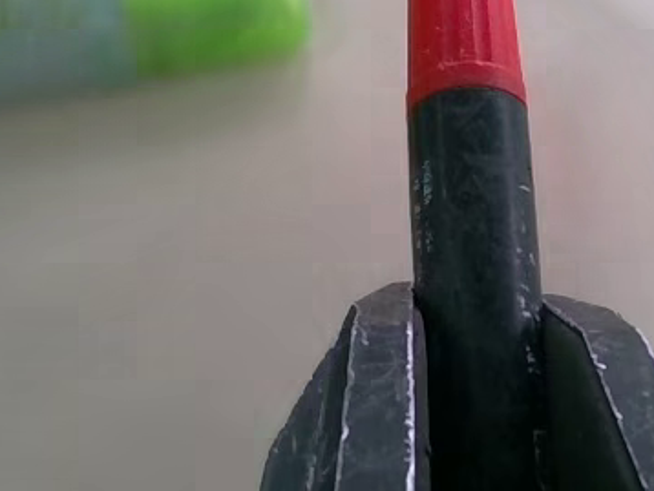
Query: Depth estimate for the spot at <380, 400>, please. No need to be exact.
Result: 3 inches
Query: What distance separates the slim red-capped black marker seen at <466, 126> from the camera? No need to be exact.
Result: 4 inches
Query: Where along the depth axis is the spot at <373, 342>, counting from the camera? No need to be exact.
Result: 3 inches
